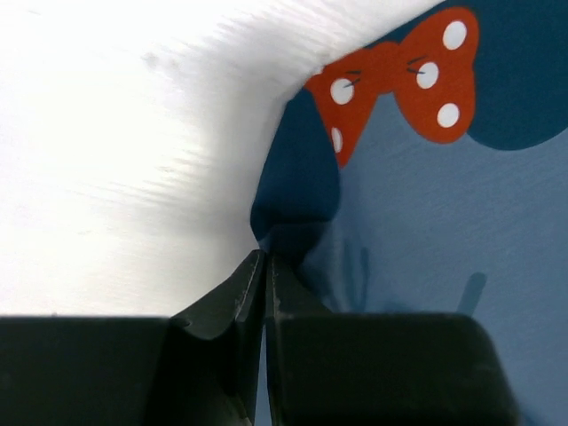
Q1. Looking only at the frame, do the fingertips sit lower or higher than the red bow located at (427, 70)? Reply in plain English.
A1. In the frame, the fingertips appear lower than the red bow located at (427, 70).

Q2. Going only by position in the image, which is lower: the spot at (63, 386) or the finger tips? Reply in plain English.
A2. In the image, the spot at (63, 386) appears lower than the finger tips.

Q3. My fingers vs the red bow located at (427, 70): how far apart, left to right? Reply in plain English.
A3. About 64 mm right, I think.

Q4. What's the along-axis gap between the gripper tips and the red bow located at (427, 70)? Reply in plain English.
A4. The red bow located at (427, 70): 51 mm.

